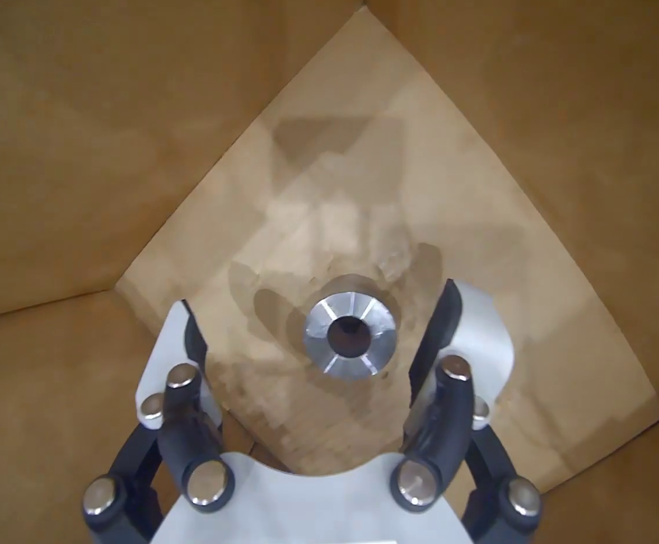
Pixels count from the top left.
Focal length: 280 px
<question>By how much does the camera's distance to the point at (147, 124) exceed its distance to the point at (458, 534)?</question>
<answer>0.047 metres</answer>
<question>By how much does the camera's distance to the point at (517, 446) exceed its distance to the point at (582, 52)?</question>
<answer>0.097 metres</answer>
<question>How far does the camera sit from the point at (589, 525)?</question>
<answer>0.142 metres</answer>
